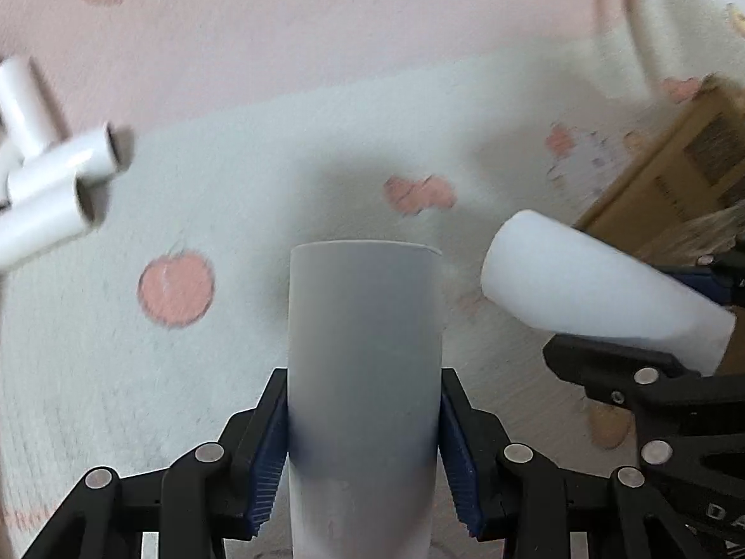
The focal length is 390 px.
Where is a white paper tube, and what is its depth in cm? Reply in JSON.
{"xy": [364, 302], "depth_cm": 9.1}
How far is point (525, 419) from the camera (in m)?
0.238
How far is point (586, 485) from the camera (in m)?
0.067
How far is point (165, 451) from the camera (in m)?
0.194
